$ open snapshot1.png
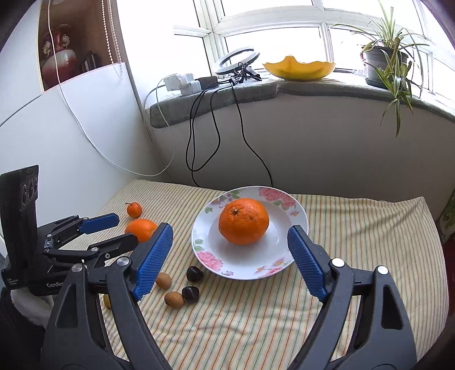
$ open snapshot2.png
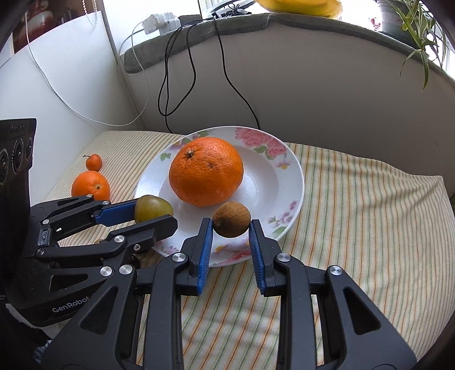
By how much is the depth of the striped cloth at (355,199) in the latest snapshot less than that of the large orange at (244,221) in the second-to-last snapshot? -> 2.7 inches
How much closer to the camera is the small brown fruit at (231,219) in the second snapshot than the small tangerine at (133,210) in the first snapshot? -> 9.7 inches
